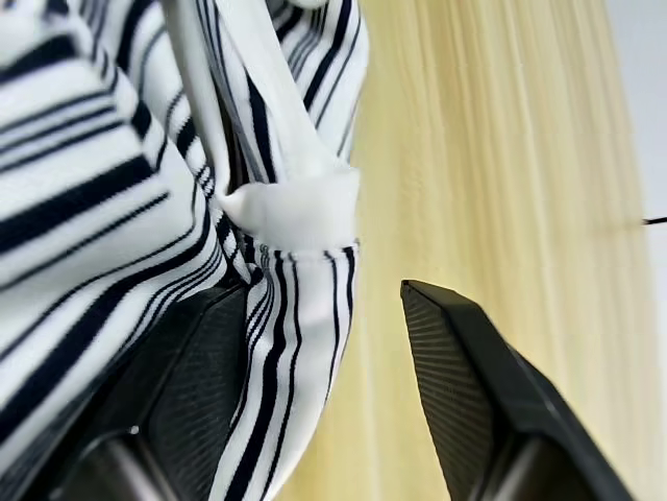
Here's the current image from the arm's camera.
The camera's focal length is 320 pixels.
How far is the spot at [324, 50] from where the picture was taken, in centimetres? Roughly 12.6 cm from the viewpoint.
What distance separates the spot at [117, 318] from the camera, in centimetres? 7.0 cm.
What's the range from the camera to the spot at [45, 290], in centimetres? The depth is 6.0 cm.
distance camera the spot at [207, 108]
Give it in centimetres. Maybe 9.1 cm.
